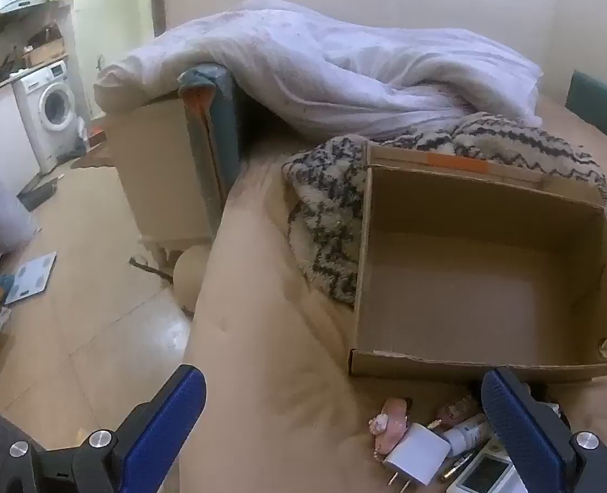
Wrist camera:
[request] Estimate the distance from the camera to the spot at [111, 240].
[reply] 1.299 meters
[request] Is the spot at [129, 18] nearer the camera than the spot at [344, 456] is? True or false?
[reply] false
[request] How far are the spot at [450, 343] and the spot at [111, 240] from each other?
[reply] 1.400 meters
